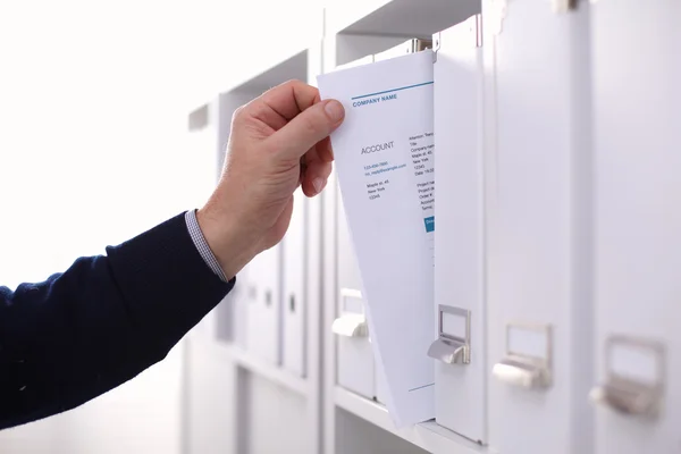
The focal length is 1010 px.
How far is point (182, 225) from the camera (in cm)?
88.1
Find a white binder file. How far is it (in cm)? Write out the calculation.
Position in the image: (459, 230)
Edge pixels: (459, 26), (465, 435)
Size in pixels = sqrt((465 - 459)^2 + (435 - 26)^2) = 409 px
True size: about 32.5 cm
Distance = focal length * true size / size in pixels = 1010 * 32.5 / 409 = 80.3 cm
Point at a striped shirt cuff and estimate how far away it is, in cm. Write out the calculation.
Position in the image: (203, 244)
Edge pixels: (186, 212), (225, 282)
Size in pixels = sqrt((225 - 186)^2 + (282 - 212)^2) = 80 px
True size: about 6.9 cm
Distance = focal length * true size / size in pixels = 1010 * 6.9 / 80 = 87.1 cm
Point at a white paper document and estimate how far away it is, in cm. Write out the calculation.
Position in the image: (393, 215)
Edge pixels: (379, 61), (410, 422)
Size in pixels = sqrt((410 - 379)^2 + (422 - 61)^2) = 362 px
True size: about 29.2 cm
Distance = focal length * true size / size in pixels = 1010 * 29.2 / 362 = 81.5 cm
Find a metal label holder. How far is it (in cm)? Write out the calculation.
Position in the image: (631, 387)
Edge pixels: (627, 414), (637, 338)
Size in pixels = sqrt((637 - 627)^2 + (414 - 338)^2) = 77 px
True size: about 4.9 cm
Distance = focal length * true size / size in pixels = 1010 * 4.9 / 77 = 64.3 cm
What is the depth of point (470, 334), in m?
0.796
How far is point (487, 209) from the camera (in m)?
0.776
